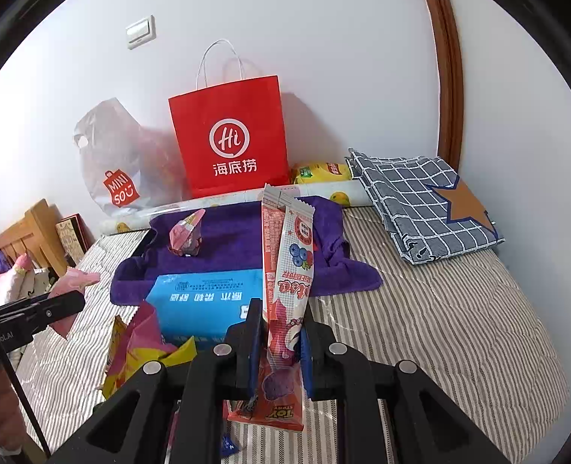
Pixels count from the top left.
If you measured from the camera, would the long strip snack packet located at <288, 286> or the surface at <402, 192> be closer? the long strip snack packet located at <288, 286>
distance camera the folded checked cloth located at <425, 200>
Report lengths in cm. 39.8 cm
What's the depth of the surface at <232, 129> in this frame? Report lengths in cm. 42.4 cm
is the surface at <247, 85> closer than 30 cm to the camera no
quick q: the surface at <133, 254> under 20 cm from the cam? no
I want to know how far the surface at <94, 191> is from the camera. Report lengths in cm. 43.9 cm
what is distance of the surface at <334, 123> to the camera
Report lengths in cm. 53.0 cm
The surface at <362, 100> — depth? Report lengths in cm. 49.3 cm
